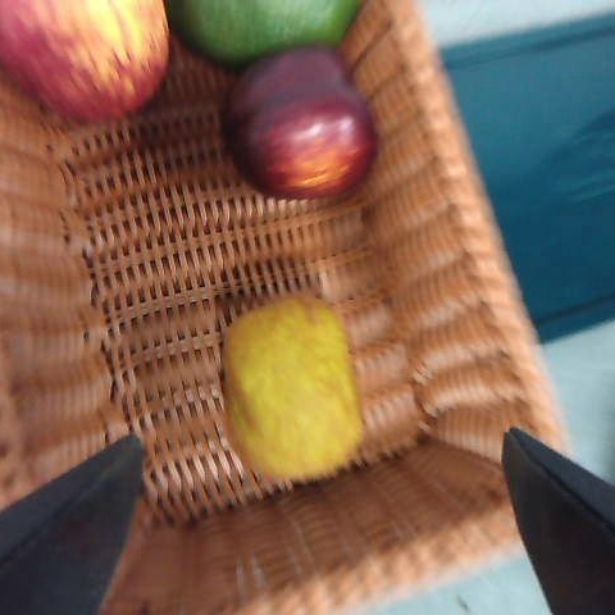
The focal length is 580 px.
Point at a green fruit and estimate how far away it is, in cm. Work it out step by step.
Location: (258, 19)
Opposite edges: (180, 33), (345, 33)
Size in the image = 345 − 180 = 165 px
True size ≈ 7.3 cm
Depth = focal length × true size / size in the image = 580 × 7.3 / 165 = 25.7 cm
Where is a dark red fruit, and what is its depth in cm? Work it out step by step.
Location: (300, 122)
Opposite edges: (274, 55), (321, 196)
Size in the image = √((321 − 274)² + (196 − 55)²) = 149 px
True size ≈ 5.9 cm
Depth = focal length × true size / size in the image = 580 × 5.9 / 149 = 23.0 cm
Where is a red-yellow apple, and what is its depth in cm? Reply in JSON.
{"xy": [72, 45], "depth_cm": 21.3}
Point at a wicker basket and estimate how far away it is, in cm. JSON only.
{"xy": [418, 320], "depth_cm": 26.0}
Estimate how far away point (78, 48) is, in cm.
21.5
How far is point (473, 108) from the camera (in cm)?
30.9
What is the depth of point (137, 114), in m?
0.271
